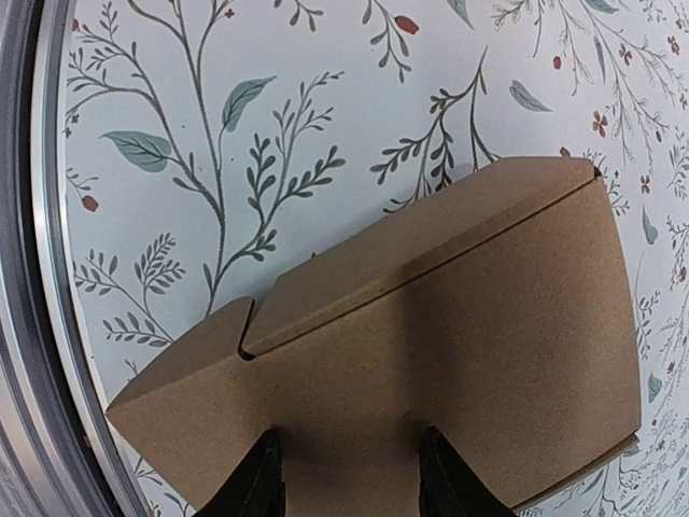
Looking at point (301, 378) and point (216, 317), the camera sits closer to point (301, 378).
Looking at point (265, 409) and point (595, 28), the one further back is point (595, 28).
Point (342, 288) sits nine centimetres from the camera.
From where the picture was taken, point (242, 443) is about nine centimetres away.
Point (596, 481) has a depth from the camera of twenty-one centimetres.
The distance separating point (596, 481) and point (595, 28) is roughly thirty-three centimetres.
